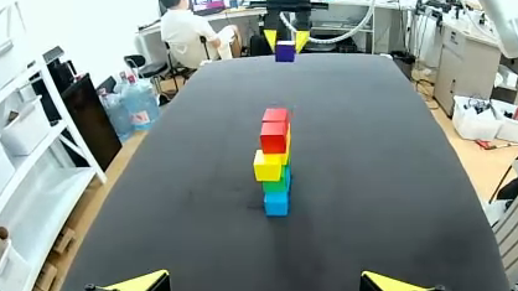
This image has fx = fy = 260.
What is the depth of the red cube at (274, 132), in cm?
33.5
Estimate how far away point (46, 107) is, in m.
1.250
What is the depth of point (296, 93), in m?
0.631
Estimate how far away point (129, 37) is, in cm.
233.5
